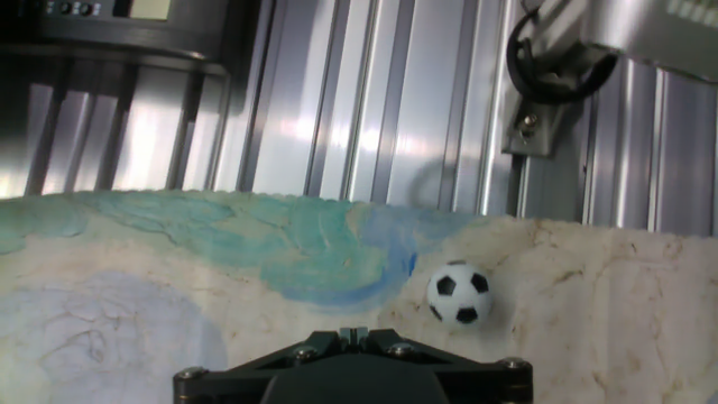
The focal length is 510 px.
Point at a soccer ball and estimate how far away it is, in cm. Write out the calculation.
Position in the image: (460, 297)
Edges: (459, 262), (459, 327)
Size in the image = 327 - 262 = 65 px
True size ≈ 3.3 cm
Distance = focal length * true size / size in the image = 510 * 3.3 / 65 = 25.9 cm
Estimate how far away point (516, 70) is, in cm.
26.4
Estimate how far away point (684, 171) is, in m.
0.302
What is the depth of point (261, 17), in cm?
31.1
